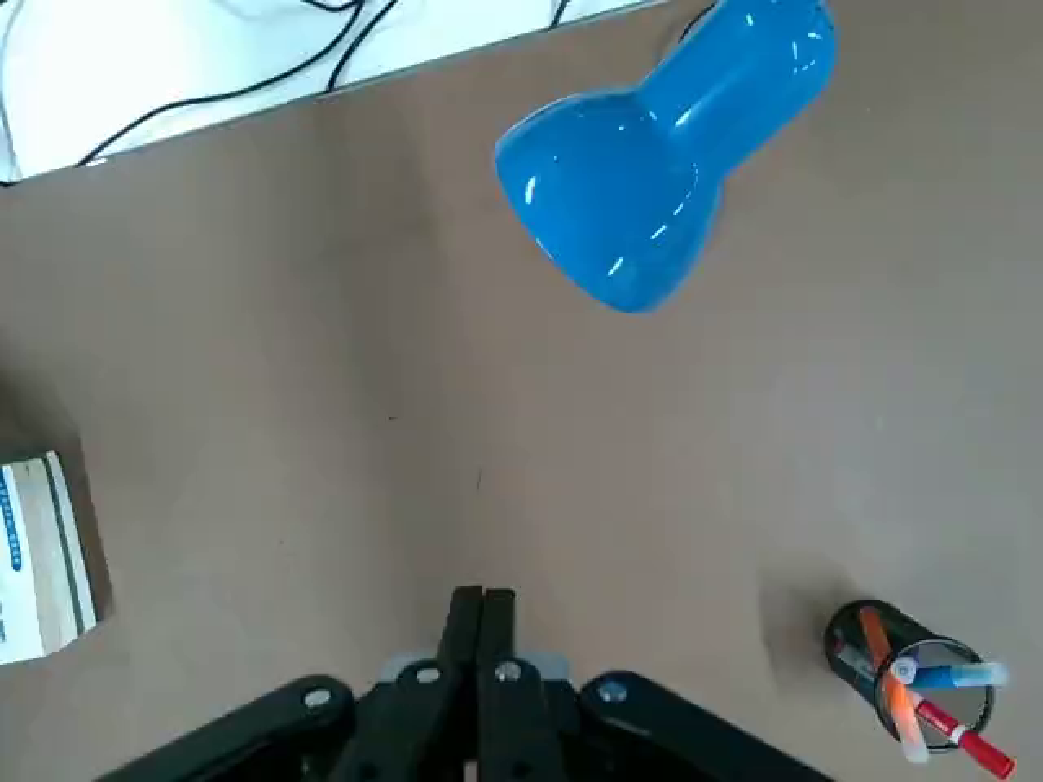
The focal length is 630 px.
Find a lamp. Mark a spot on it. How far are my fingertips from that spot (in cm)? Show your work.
Where the fingertips would meet: pixel (489, 614), depth ≈ 15.6 cm
Lamp: pixel (668, 155), depth ≈ 25.7 cm
Forward = object depth − fingertip depth = 25.7 − 15.6 = 10.1 cm
Right of the fingertips ≈ 6.8 cm
Down from the fingertips ≈ -15.2 cm
Straight-line distance = √(forward² + right² + down²) = √(10.1² + 6.8² + (-15.2)²) = 19.5 cm
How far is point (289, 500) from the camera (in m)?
0.580
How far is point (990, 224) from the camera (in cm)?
55.7
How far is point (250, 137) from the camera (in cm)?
57.4
